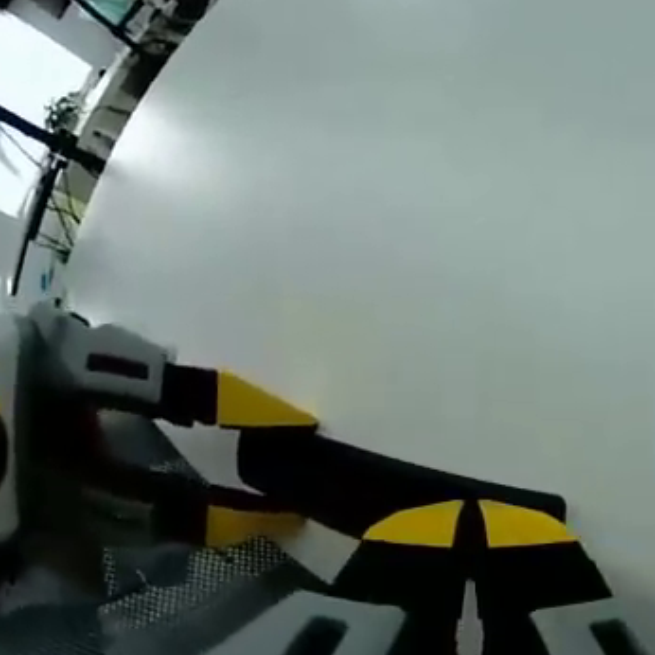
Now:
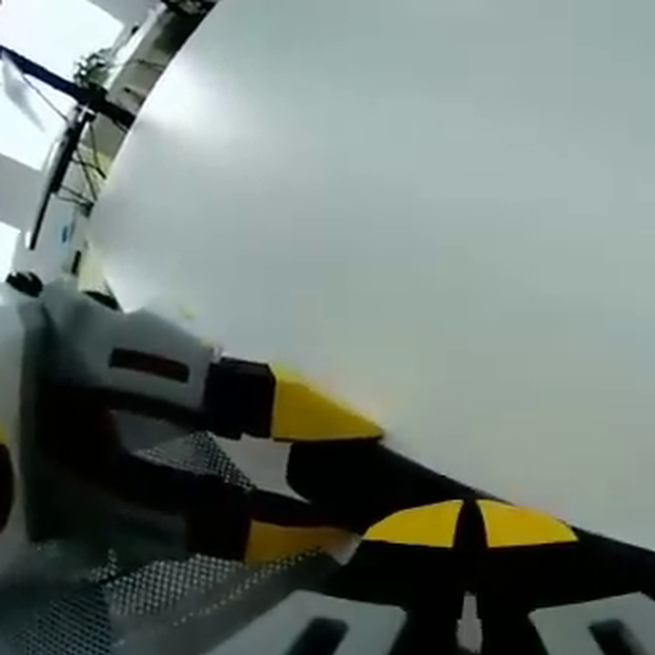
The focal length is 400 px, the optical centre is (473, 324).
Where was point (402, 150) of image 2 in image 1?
[329, 178]
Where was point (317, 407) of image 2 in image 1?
[257, 398]
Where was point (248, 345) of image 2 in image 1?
[208, 356]
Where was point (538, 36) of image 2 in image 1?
[446, 61]
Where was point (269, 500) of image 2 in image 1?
[227, 494]
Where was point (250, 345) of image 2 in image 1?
[210, 356]
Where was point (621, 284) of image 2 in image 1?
[514, 273]
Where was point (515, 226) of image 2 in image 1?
[421, 233]
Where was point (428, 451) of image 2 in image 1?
[359, 440]
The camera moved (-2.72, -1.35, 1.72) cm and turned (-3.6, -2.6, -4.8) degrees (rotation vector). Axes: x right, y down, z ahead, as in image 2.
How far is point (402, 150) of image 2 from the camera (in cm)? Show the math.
Match in image 1: (329, 178)
Lens distortion: too large to triangulate
Depth ≈ 17.7 cm
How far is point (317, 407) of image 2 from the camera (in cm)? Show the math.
Match in image 1: (257, 398)
Lens distortion: too large to triangulate
Depth ≈ 13.1 cm
